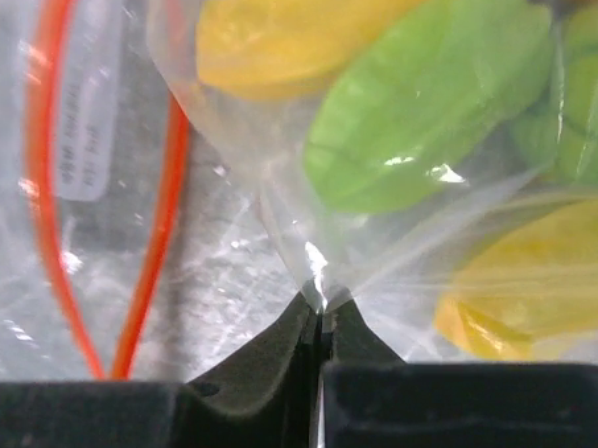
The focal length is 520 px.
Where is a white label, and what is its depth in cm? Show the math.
Location: (91, 74)
Edge pixels: (66, 56), (119, 61)
Apparent size = sqrt((119 - 66)^2 + (61 - 56)^2) = 53 px
Physical size ≈ 2.6 cm
Depth = focal length * physical size / apparent size = 520 * 2.6 / 53 = 25.5 cm
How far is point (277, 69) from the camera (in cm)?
20.1
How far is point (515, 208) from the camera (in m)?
0.221
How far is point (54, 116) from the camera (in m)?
0.246
